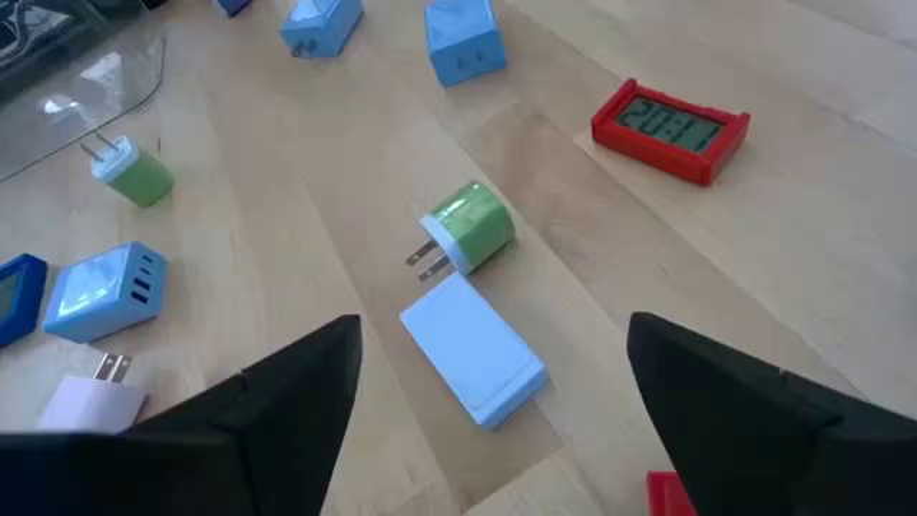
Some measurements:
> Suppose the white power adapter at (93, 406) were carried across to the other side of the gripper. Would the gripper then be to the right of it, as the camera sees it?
no
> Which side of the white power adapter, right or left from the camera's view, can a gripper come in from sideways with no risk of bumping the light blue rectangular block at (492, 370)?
left
